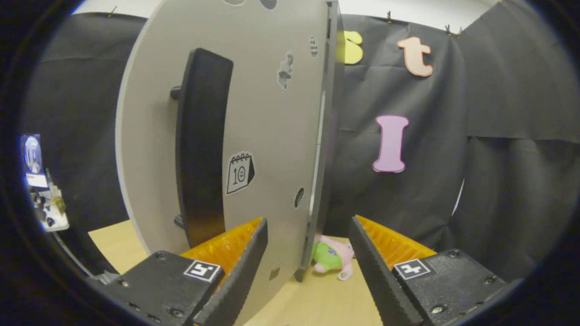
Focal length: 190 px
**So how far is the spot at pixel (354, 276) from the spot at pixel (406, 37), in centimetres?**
approx. 130.6 centimetres

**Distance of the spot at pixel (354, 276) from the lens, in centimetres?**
approx. 55.4 centimetres

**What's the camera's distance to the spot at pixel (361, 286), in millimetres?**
approx. 493 millimetres

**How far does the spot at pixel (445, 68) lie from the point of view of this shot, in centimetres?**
approx. 66.1 centimetres

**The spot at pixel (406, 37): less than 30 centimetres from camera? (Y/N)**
N

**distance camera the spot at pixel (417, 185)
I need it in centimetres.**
approx. 83.4 centimetres

